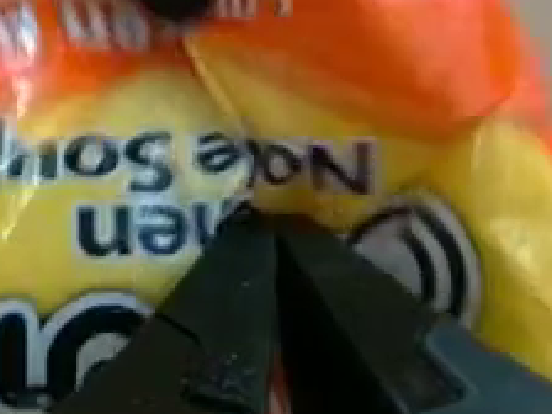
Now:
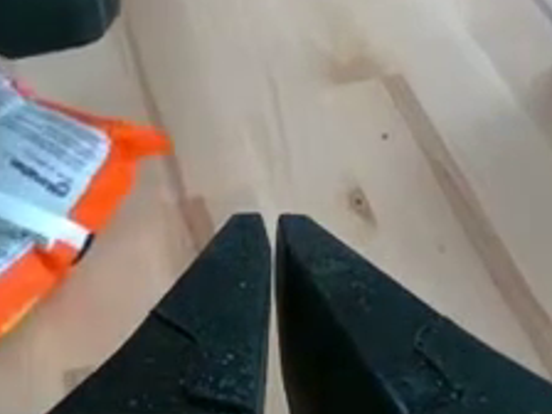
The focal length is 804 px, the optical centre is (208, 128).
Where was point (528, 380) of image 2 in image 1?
on the gripper
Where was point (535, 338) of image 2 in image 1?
out of view
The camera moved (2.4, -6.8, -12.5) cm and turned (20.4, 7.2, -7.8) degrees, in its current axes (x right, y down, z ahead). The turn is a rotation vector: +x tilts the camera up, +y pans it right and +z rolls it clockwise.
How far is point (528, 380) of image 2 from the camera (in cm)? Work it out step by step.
Same point in image 1: it moves with the camera, so can't triangulate
Depth ≈ 6.3 cm
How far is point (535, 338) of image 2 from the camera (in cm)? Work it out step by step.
Same point in image 1: out of view, so can't triangulate
Depth ≈ 28.2 cm
